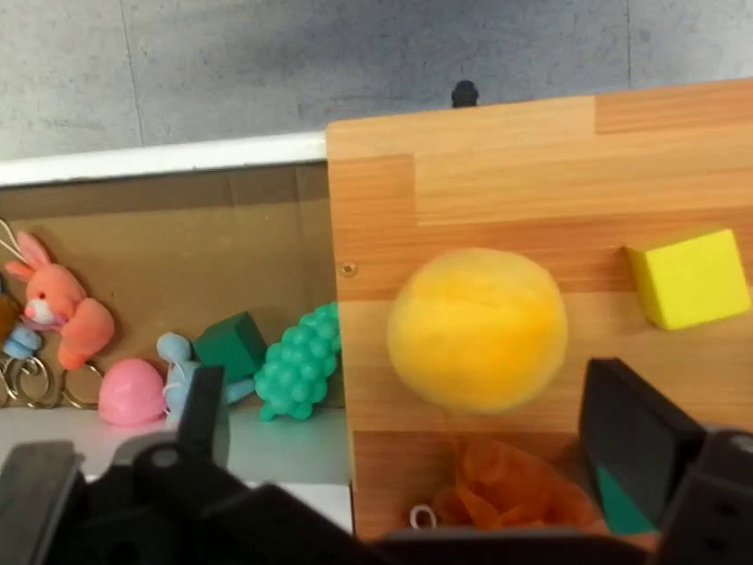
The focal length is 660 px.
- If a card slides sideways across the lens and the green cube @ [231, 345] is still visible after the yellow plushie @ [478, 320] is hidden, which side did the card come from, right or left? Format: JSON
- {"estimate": "right"}
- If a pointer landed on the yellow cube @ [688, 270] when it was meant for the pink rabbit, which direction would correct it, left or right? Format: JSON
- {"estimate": "left"}
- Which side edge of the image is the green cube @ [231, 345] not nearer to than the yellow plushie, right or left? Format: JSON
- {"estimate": "right"}
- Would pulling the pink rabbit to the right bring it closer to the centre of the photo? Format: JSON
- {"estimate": "yes"}
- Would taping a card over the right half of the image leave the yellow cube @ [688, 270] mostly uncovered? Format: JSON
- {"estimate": "no"}
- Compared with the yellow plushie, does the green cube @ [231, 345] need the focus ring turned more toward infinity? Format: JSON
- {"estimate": "yes"}
